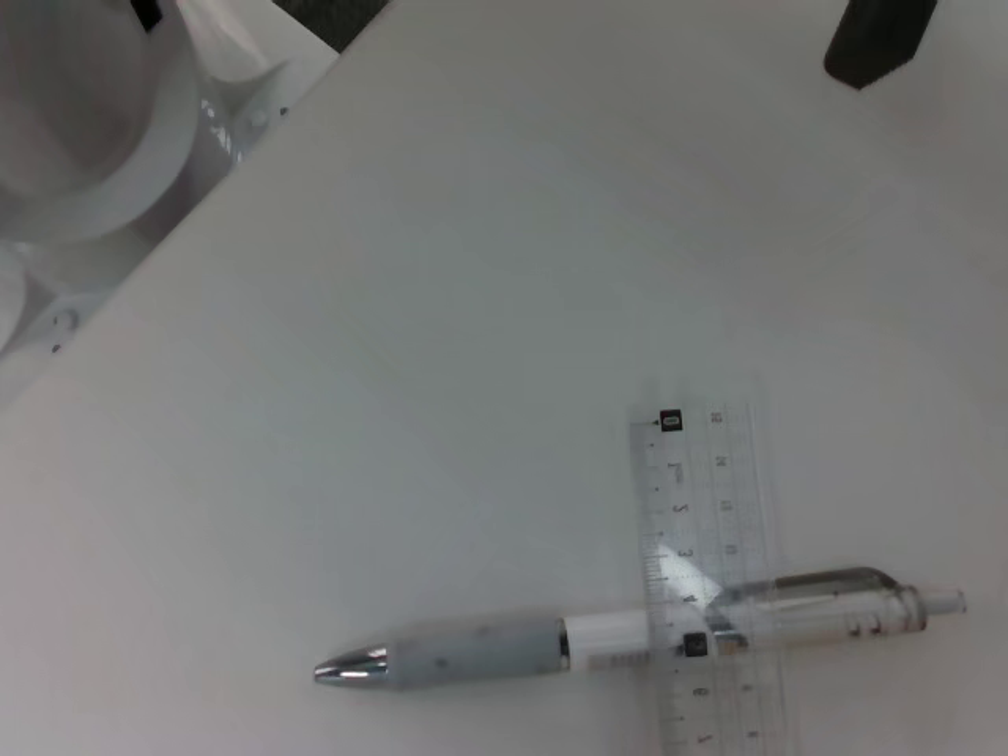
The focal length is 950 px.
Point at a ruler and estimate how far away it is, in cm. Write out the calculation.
Position in the image: (701, 504)
Edges: (646, 586), (771, 574)
Size in the image = √((771 - 646)² + (586 - 574)²) = 126 px
Physical size ≈ 3.1 cm
Depth = focal length · physical size / size in the image = 950 · 3.1 / 126 = 23.4 cm
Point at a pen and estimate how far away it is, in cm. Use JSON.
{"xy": [841, 605], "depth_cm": 22.3}
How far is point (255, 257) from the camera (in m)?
0.232
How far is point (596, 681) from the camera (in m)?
0.219
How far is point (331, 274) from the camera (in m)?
0.233
